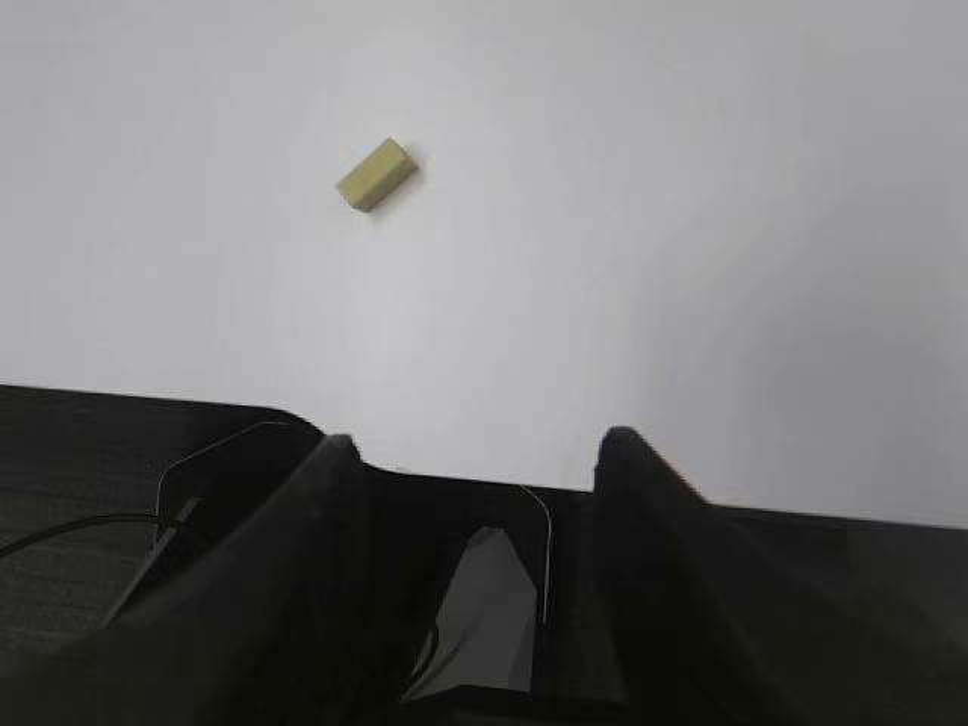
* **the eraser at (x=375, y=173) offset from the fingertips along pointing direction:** 205 mm
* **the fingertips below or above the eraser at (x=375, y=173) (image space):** Below
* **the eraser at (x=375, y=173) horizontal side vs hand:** Left
